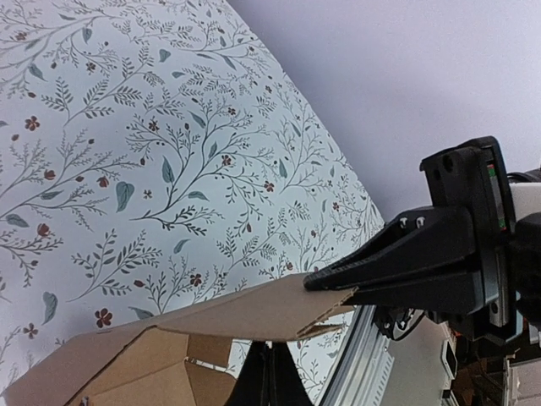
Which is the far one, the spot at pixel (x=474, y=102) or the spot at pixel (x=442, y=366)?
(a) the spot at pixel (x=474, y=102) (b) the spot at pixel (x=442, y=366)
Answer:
(b) the spot at pixel (x=442, y=366)
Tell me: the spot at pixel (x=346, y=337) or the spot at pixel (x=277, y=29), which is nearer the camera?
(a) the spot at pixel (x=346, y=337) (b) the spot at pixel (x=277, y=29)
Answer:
(a) the spot at pixel (x=346, y=337)
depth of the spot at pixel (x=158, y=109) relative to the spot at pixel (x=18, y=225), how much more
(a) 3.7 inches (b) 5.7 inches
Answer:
(b) 5.7 inches
